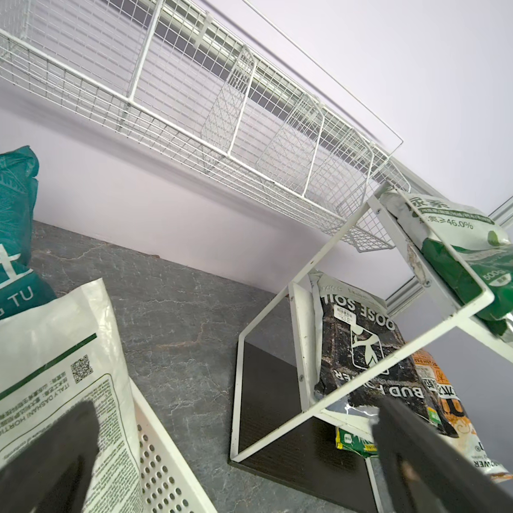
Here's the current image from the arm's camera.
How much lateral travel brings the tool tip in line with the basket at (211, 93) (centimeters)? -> 3.3 centimeters left
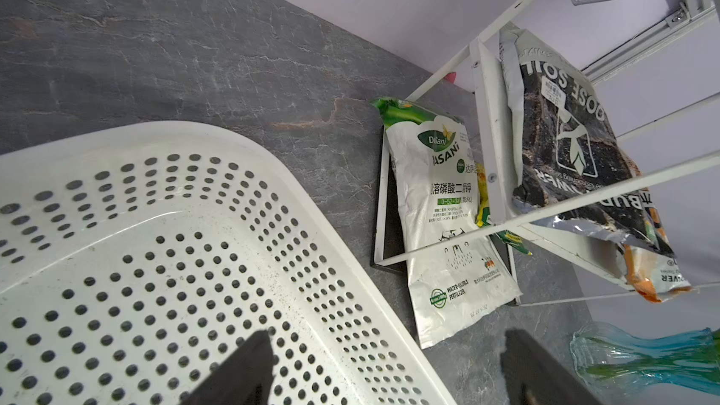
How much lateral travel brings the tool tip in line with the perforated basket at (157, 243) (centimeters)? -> 17.1 centimeters left
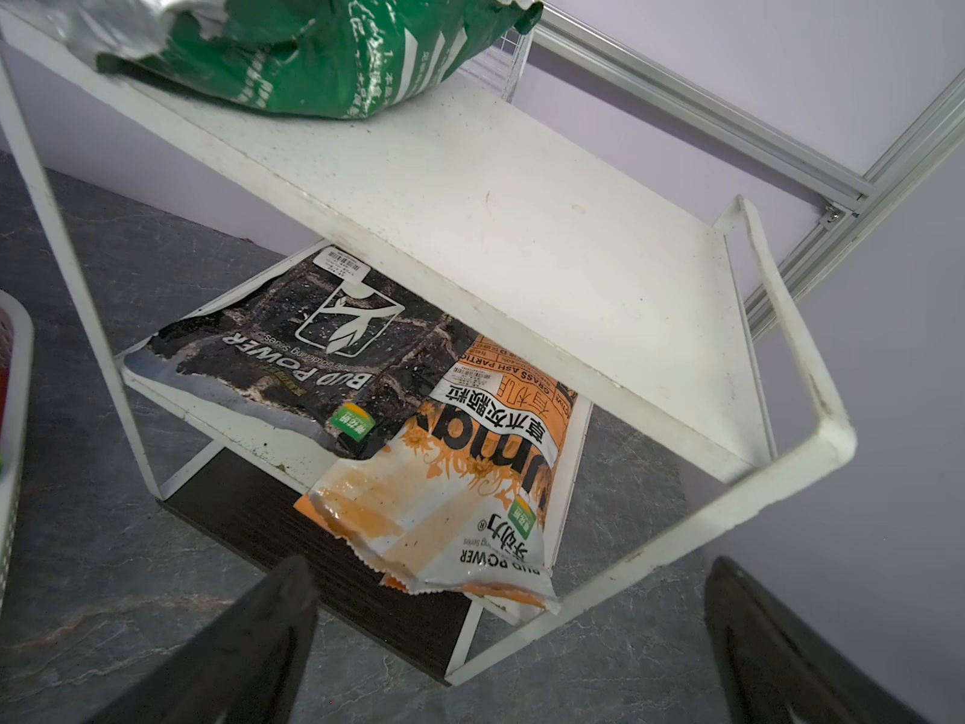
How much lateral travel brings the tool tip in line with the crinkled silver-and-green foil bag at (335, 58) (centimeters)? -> 6.1 centimeters left
